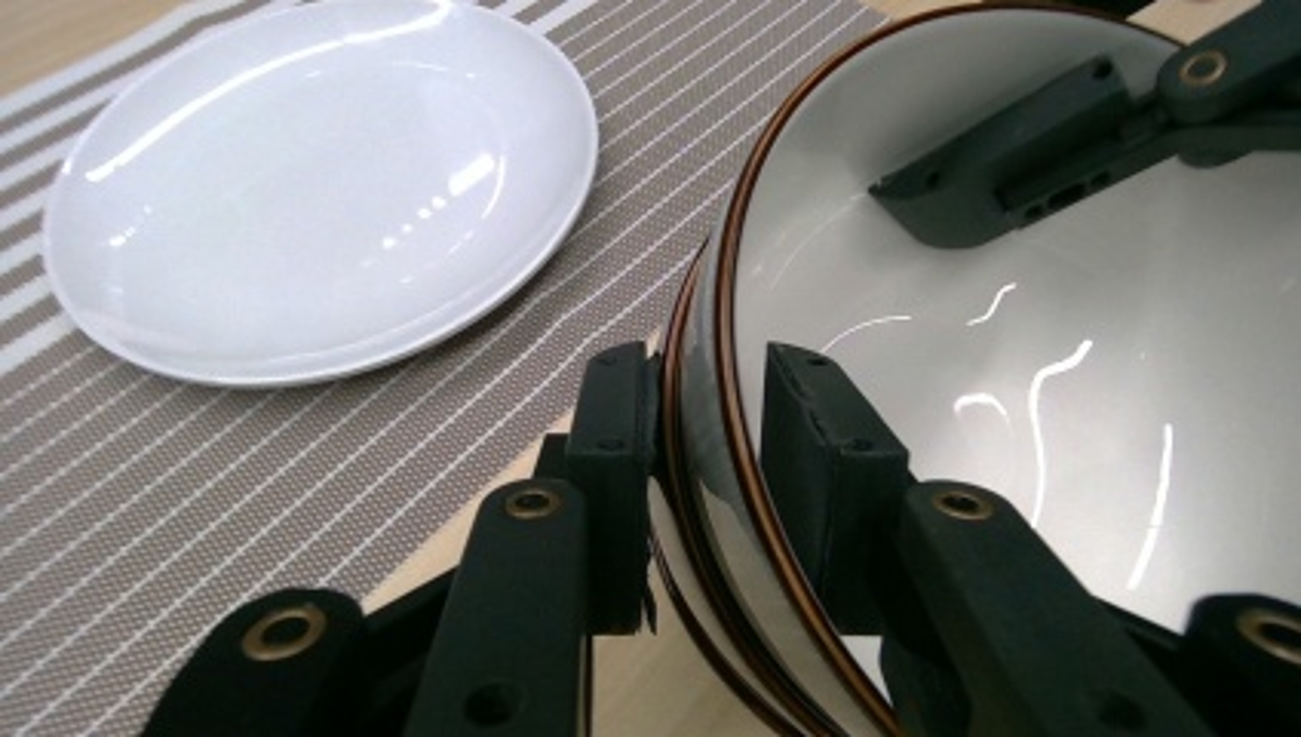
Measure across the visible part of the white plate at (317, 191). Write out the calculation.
True span ~ 19.6 cm
Edge pixels: (60, 295), (581, 87)
Span in the image = sqrt((581 - 60)**2 + (295 - 87)**2) = 561 px
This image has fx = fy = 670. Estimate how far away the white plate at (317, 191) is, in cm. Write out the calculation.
Distance from the camera = focal length * true span / span in the image = 670 * 19.6 / 561 = 23.4 cm
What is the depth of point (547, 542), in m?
0.064
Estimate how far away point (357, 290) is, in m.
0.231
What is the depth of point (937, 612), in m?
0.060
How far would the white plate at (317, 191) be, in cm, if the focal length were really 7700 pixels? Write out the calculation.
Distance from the camera = focal length * true span / span in the image = 7700 * 19.6 / 561 = 269.0 cm
